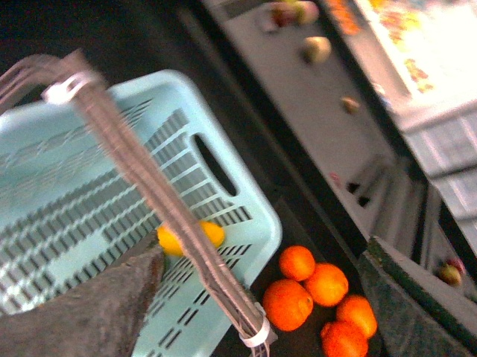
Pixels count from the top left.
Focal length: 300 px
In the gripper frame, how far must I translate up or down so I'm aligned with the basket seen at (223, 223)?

0.238 m down.

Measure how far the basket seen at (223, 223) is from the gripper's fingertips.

0.398 m.

